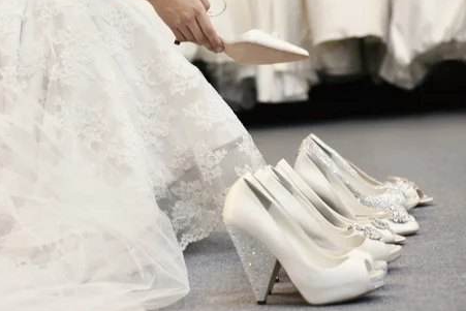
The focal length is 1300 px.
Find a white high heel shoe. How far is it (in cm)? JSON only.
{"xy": [291, 252], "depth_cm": 167.7}
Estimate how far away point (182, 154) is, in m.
1.987
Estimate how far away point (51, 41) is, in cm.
192.1
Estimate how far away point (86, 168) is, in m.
1.816
